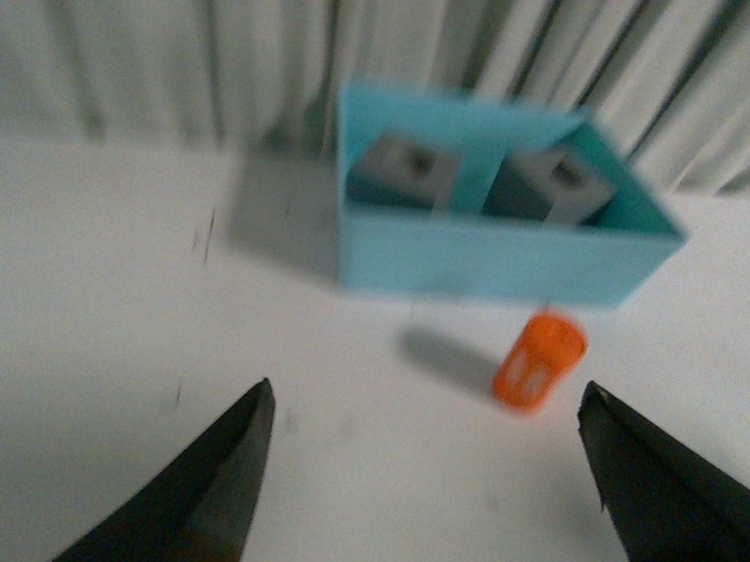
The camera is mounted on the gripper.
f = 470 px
Input: What advance is still needed to bring the fingertips level with the orange cylinder? Report lengths in inches.
Output: 7.0 in
Input: how far left or right do the fingers have to go to be in line with the orange cylinder
Report lengths in inches.
Output: right: 4.4 in
